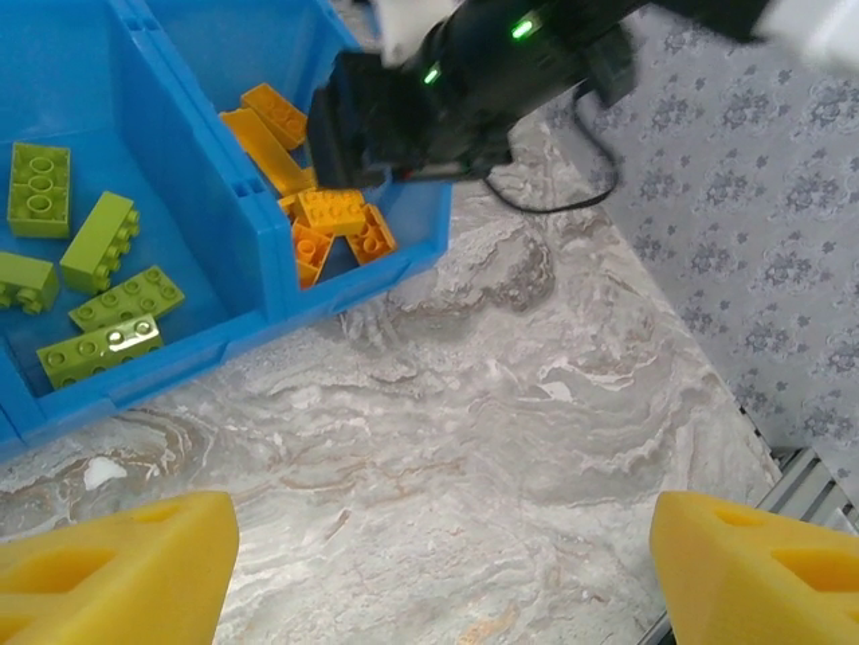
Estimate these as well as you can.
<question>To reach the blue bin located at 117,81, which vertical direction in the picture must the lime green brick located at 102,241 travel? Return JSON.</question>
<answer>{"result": "up"}</answer>
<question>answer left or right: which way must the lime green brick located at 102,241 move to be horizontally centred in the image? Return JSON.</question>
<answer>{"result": "right"}</answer>
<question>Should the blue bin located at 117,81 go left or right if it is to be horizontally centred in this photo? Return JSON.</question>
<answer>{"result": "right"}</answer>
